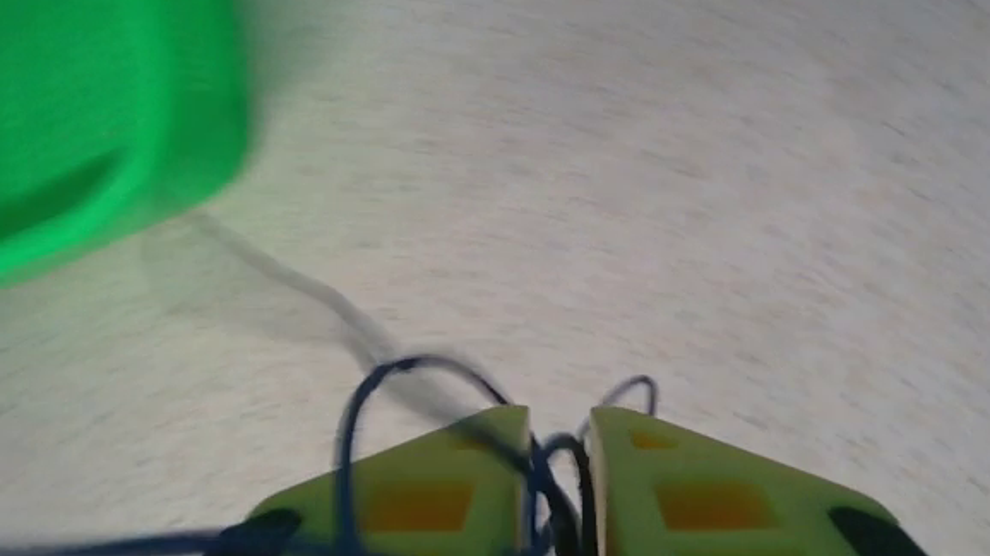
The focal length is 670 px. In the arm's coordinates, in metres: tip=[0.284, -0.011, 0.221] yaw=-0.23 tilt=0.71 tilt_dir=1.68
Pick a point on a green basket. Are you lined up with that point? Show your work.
Green basket: pixel (155, 16)
Spot straight below the gripper: (691, 363)
Offset right in the image ≈ -0.203 m
Offset up in the image ≈ 0.143 m
Image right, in the arm's axes = (cos(yaw), sin(yaw)) = (cos(-0.23), sin(-0.23)) = (0.974, -0.228)
Image up, in the arm's axes = (-sin(yaw), cos(yaw)) = (0.228, 0.974)
Move = offset right * image right + offset up * image up = -0.203 * (0.974, -0.228) + 0.143 * (0.228, 0.974) = (-0.165, 0.186) m
New position = tip + move = (0.284, -0.011) + (-0.165, 0.186) = (0.119, 0.175) m
Length of the move = sqrt((-0.165)^2 + 0.186^2) = 0.249 m
Lined up (within 0.02 m)? 0.249 >= 0.02, so no
